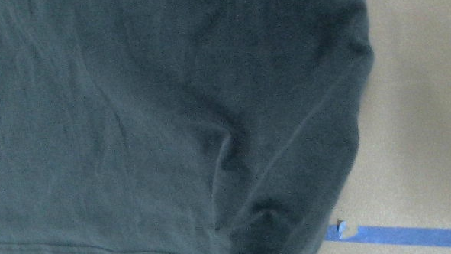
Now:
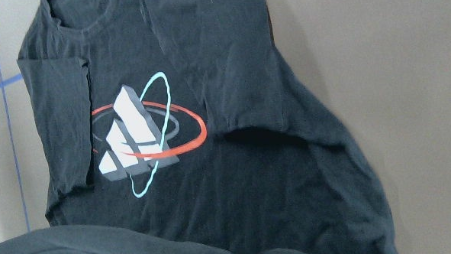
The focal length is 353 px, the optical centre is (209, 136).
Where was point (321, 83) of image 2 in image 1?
out of view
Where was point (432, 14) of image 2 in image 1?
out of view
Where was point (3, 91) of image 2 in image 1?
out of view
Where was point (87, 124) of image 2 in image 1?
out of view
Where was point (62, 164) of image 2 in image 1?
out of view
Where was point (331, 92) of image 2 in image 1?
out of view
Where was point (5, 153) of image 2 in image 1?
out of view
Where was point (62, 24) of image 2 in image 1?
out of view
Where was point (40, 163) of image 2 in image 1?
out of view
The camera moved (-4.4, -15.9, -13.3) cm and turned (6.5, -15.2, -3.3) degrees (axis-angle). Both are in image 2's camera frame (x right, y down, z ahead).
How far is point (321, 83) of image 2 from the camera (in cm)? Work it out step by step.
Same point in image 1: out of view, so can't triangulate
Depth by eye ≈ 29.7 cm
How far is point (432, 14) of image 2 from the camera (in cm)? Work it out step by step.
Same point in image 1: out of view, so can't triangulate
Depth by eye ≈ 24.4 cm
